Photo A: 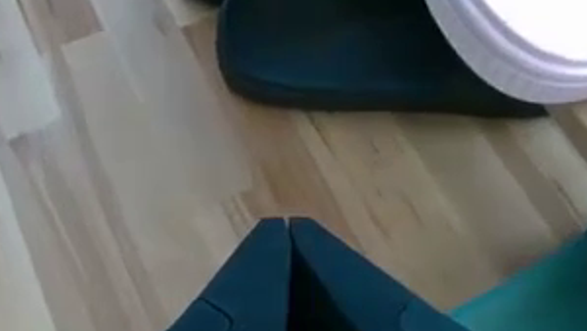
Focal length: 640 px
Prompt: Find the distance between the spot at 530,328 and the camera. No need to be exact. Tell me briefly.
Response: It's 32 centimeters away.

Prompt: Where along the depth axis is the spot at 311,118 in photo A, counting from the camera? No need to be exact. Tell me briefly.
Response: 38 centimeters or so.

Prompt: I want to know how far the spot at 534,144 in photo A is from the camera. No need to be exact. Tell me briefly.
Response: It's 39 centimeters away.

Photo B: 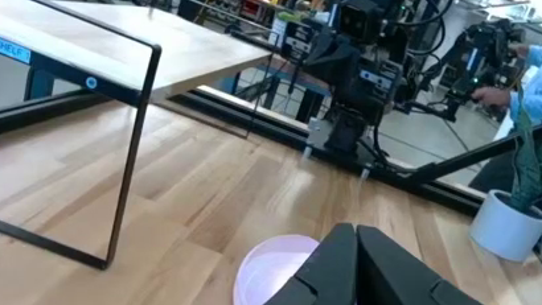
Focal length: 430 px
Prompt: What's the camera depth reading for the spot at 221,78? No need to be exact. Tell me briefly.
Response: Roughly 46 centimeters from the viewpoint.

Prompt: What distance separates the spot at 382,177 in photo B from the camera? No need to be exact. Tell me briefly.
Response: That's 76 centimeters.

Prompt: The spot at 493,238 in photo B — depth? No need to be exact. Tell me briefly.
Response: About 61 centimeters from the camera.

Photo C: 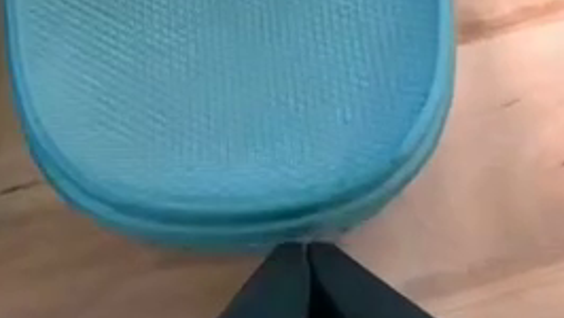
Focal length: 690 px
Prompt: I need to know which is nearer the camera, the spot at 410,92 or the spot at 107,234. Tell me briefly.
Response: That's the spot at 410,92.

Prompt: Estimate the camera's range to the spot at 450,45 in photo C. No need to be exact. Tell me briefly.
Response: About 10 centimeters from the camera.

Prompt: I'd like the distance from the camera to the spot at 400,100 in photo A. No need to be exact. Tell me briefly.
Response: It's 38 centimeters away.

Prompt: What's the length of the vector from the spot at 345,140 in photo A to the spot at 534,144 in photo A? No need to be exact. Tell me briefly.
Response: Straight line: 11 centimeters.

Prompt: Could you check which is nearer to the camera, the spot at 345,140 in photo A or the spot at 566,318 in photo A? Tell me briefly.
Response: It's the spot at 566,318 in photo A.

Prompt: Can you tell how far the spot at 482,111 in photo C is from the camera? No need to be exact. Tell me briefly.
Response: 14 centimeters, roughly.

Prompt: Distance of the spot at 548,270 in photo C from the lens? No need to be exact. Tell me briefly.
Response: About 13 centimeters.

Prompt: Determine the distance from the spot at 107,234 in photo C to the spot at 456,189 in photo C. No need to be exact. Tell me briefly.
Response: That's roughly 7 centimeters.

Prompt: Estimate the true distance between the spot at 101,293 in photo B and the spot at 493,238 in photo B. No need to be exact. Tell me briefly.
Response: I'd say 55 centimeters.

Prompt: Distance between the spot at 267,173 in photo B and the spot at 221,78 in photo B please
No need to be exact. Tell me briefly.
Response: That's roughly 21 centimeters.

